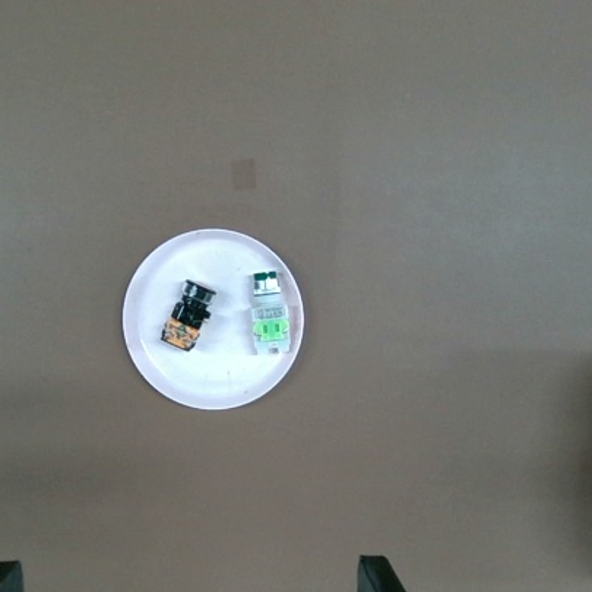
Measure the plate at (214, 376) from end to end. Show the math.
Physical size ≈ 18.4 cm
Endpoints: (123, 319), (303, 319)
Apparent size = 303 - 123 = 180 px
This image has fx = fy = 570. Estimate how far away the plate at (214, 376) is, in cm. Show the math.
Distance from the camera = focal length · physical size / apparent size = 570 · 18.4 / 180 = 58.3 cm
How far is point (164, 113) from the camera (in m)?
0.566
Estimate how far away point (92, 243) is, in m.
0.584
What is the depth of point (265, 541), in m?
0.623
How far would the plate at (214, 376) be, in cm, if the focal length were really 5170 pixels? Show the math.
Distance from the camera = focal length · physical size / apparent size = 5170 · 18.4 / 180 = 528.5 cm
